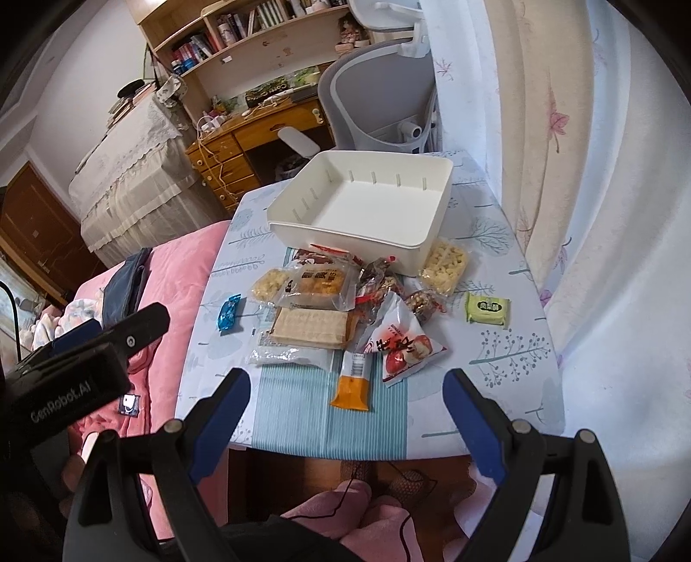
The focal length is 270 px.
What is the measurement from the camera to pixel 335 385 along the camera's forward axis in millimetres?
368

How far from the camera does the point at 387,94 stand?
0.601m

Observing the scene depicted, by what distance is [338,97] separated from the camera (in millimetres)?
522

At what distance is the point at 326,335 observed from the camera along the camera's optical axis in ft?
1.207

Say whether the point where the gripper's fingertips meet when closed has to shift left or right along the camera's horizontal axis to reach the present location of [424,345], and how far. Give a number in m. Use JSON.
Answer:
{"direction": "right", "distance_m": 0.095}

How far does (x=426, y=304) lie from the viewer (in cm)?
36.3

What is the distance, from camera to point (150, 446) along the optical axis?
60 millimetres

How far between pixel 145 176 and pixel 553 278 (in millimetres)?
1946

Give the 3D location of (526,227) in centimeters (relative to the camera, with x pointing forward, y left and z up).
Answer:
(34.7, -29.3, 11.4)

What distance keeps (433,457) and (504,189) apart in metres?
0.454

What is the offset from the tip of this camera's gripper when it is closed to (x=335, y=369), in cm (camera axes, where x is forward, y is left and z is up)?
(25.2, 1.8, -7.0)

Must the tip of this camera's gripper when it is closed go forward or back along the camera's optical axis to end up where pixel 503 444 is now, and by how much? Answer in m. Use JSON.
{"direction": "back", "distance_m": 0.063}

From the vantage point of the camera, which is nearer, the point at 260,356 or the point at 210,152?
the point at 260,356

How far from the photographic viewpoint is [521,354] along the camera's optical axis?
1.028ft

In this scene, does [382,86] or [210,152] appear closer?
[382,86]

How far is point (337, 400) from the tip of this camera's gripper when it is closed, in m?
0.237

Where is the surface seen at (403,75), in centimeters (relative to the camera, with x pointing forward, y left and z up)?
(55.5, -16.6, 64.9)

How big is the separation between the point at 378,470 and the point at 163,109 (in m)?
2.164

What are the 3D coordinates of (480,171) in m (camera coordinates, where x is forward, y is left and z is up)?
(0.522, -0.320, 0.301)

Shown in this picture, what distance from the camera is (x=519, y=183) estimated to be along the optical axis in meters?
0.328

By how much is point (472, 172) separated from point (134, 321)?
26.25 inches

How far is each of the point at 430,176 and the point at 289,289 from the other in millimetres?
373

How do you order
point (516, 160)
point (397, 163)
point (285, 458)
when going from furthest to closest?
point (285, 458) → point (397, 163) → point (516, 160)

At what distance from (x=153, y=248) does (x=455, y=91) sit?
1363mm

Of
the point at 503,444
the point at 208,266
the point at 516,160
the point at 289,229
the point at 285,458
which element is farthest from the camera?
the point at 285,458

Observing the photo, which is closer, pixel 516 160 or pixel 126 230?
pixel 516 160

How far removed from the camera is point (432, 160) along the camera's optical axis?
0.462m
